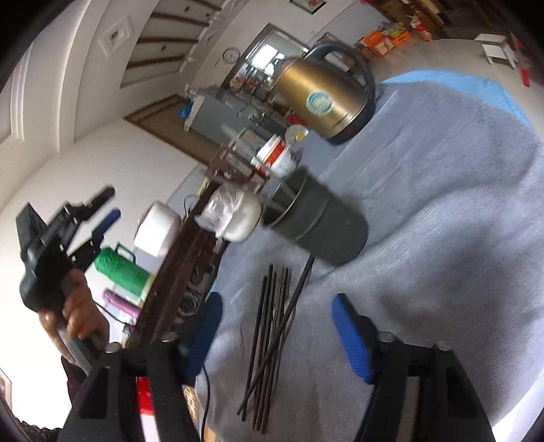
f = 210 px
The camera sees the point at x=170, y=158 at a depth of 224.3 cm.
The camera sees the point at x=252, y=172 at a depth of 167.8 cm.
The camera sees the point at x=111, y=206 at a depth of 149.5 cm.
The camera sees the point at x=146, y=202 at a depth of 177.4 cm.
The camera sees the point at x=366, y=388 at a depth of 12.8 cm.
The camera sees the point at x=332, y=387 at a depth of 15.3 cm.
